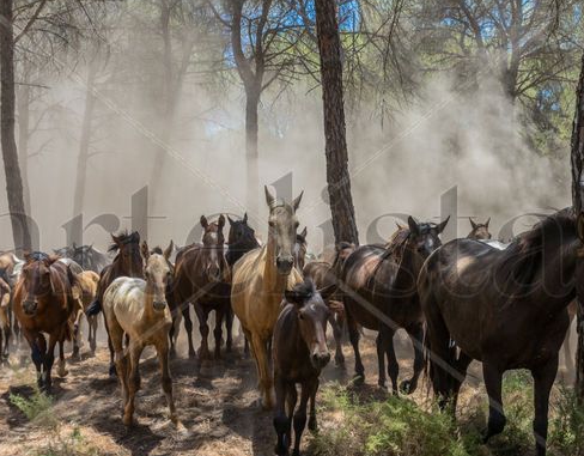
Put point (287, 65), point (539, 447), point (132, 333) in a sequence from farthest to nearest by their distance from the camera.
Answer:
point (287, 65)
point (132, 333)
point (539, 447)

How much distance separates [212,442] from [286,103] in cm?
2724

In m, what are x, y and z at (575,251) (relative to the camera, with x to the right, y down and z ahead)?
(2.10, 0.18, 4.57)

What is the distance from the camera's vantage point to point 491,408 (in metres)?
5.16

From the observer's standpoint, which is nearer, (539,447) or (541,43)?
(539,447)

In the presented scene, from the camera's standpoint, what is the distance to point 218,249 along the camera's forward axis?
10393 millimetres

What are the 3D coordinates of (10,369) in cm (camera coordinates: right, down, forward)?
(-496, 248, 1050)

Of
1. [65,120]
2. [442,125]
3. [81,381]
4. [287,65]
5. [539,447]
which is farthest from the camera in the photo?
[65,120]

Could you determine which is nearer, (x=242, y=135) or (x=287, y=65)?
(x=287, y=65)

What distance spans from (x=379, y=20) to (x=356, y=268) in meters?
10.2

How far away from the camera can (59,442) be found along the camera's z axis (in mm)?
6487

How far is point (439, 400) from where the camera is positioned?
598 cm

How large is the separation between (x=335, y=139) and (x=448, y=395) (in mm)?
6109

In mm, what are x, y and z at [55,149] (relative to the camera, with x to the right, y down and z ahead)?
(-19238, -6429, 48833)

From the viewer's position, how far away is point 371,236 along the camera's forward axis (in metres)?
25.5

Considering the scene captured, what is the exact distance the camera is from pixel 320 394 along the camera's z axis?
7.97m

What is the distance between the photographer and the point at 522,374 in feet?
24.8

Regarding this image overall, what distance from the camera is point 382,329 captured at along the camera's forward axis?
27.3 feet

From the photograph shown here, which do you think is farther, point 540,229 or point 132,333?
point 132,333

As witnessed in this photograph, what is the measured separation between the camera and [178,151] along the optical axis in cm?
3797

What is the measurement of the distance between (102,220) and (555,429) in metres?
31.6

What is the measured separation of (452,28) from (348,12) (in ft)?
31.2

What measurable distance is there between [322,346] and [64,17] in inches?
520
